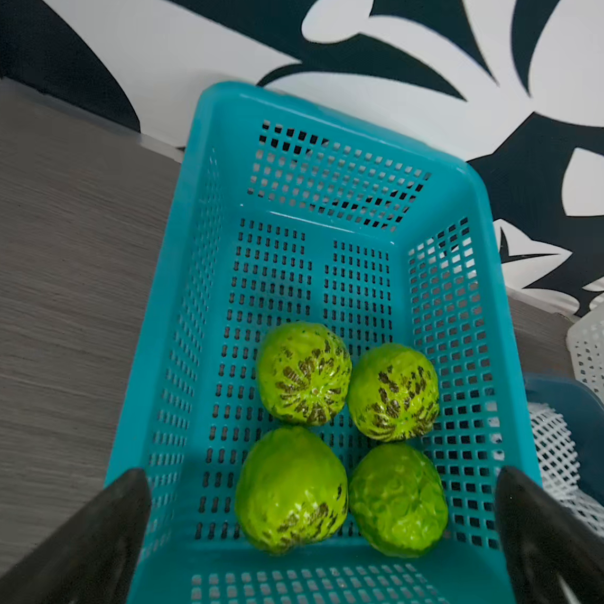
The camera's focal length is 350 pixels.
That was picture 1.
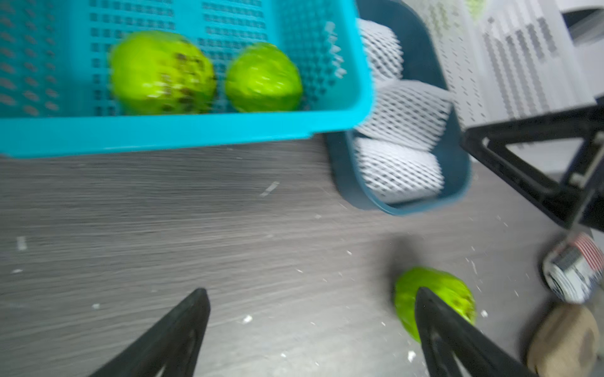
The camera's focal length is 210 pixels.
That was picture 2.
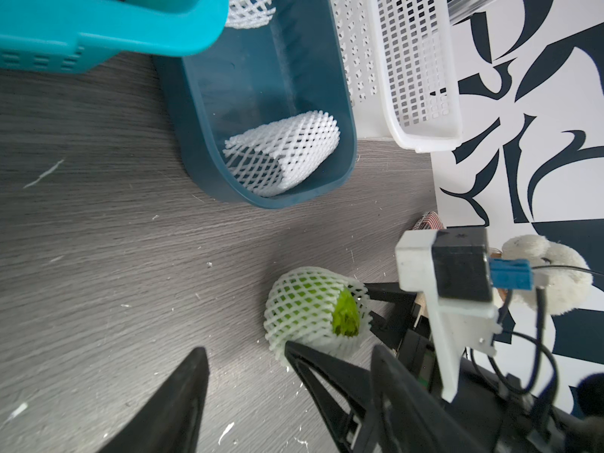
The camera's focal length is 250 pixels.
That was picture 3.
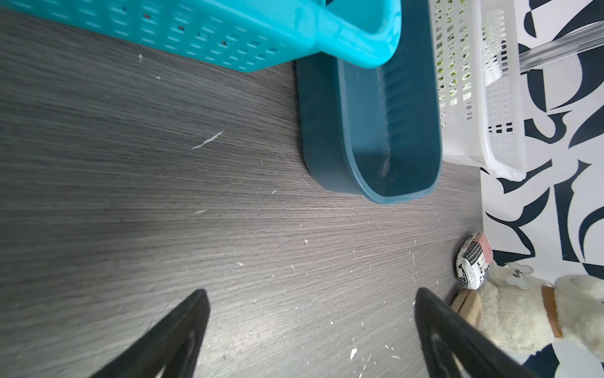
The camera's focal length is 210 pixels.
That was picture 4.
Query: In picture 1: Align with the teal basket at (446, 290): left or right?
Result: right
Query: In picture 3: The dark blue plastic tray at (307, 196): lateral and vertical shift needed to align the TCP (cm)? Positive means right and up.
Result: 1.8, 1.3
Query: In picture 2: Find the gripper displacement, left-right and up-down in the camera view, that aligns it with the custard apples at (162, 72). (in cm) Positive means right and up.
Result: -10.0, 8.5
